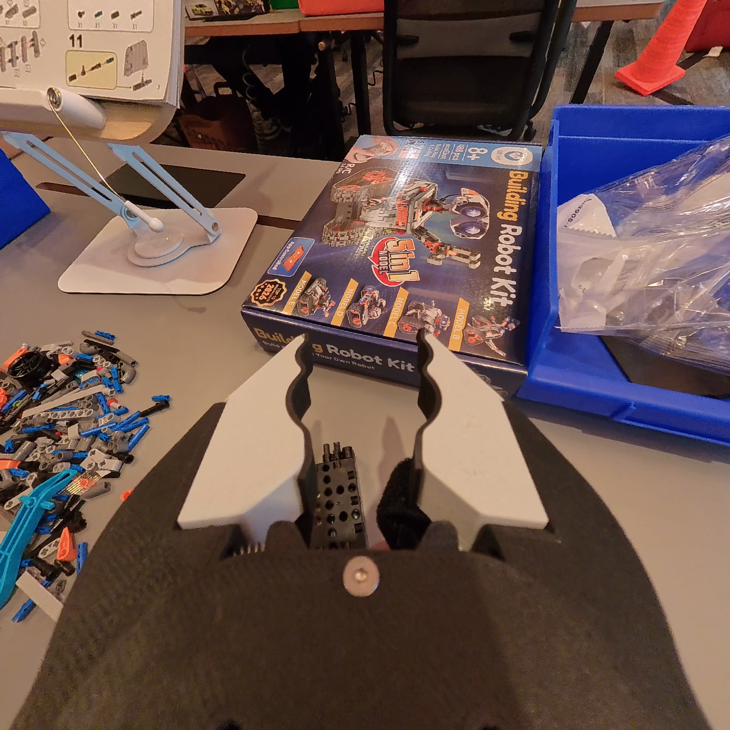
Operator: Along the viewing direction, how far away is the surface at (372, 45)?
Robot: Maybe 3166mm.
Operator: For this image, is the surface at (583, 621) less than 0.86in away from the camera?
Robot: No
